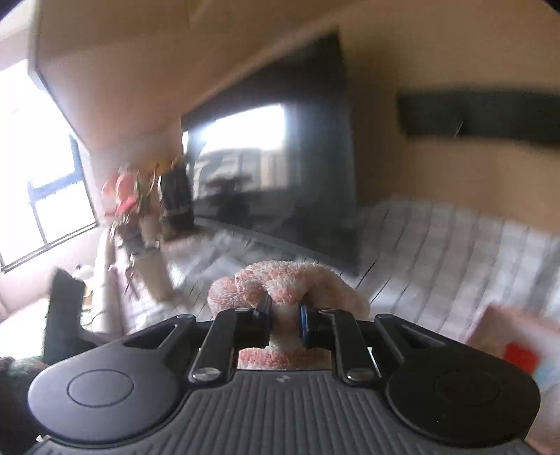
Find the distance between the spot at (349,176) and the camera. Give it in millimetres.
398 millimetres
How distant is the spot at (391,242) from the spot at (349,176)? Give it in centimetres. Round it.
17 centimetres
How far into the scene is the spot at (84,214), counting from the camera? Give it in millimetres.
2316 millimetres
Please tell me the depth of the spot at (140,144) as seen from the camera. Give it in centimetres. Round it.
146 centimetres
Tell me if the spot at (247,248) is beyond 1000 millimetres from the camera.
no
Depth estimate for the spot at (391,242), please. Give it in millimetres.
484 millimetres
